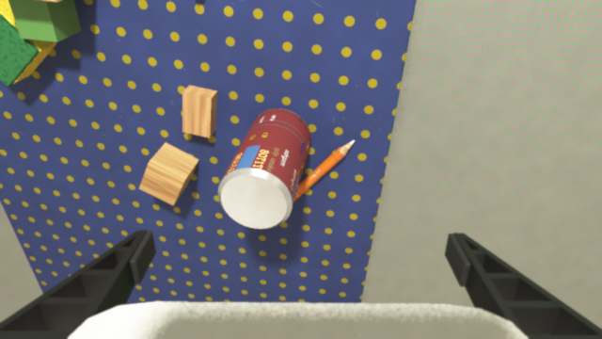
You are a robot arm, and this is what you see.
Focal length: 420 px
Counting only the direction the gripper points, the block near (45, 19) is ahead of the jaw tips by 29.9 cm.
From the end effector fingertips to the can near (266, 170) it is 21.5 cm.
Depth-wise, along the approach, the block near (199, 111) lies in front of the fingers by 31.1 cm.
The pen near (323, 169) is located 33.2 cm from the end effector's fingertips.
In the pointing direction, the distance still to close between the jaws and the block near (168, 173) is 30.2 cm.
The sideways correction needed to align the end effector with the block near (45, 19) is 23.7 cm left.
